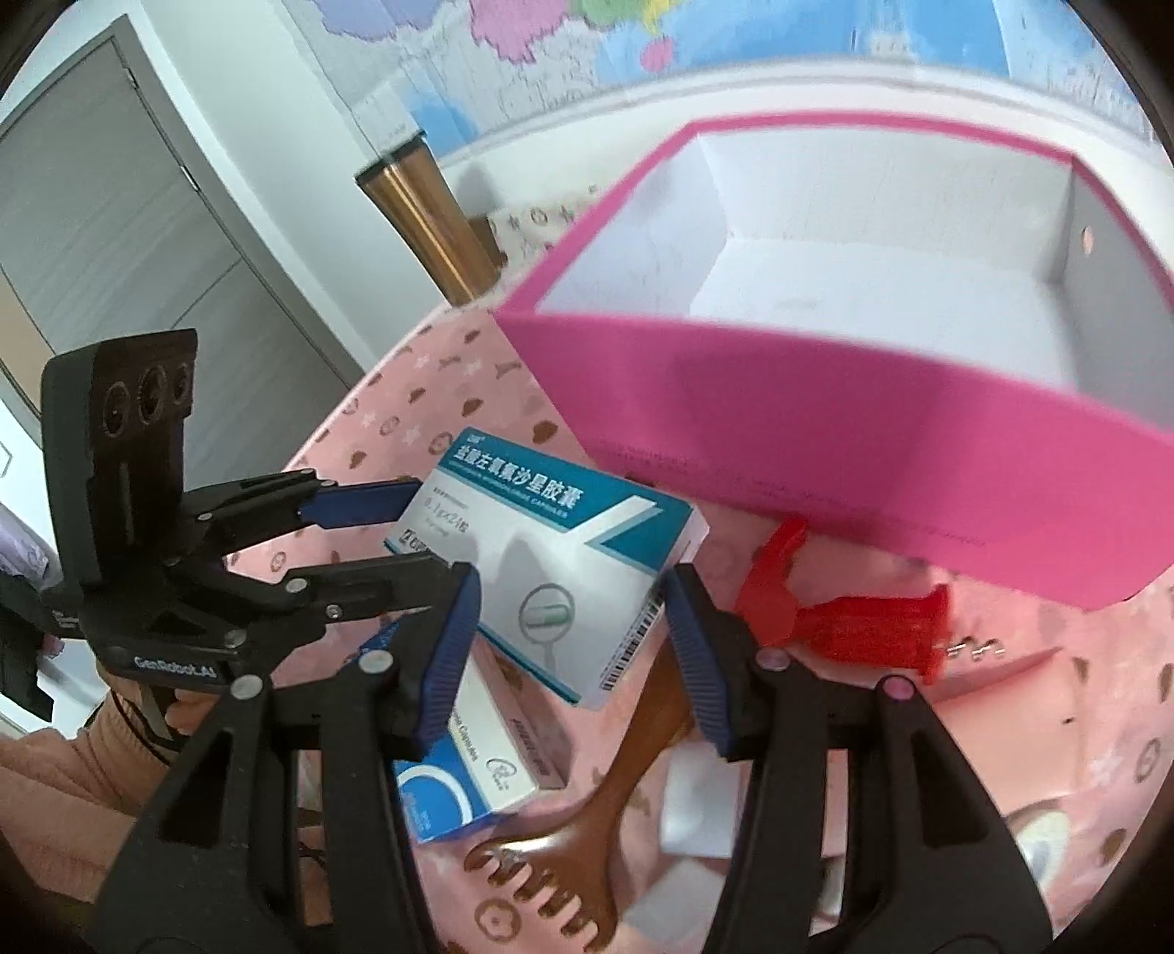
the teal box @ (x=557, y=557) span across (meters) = 0.06
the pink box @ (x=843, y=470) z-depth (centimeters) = 13
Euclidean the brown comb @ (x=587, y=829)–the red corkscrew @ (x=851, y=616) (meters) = 0.12
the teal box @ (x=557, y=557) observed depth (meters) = 0.13
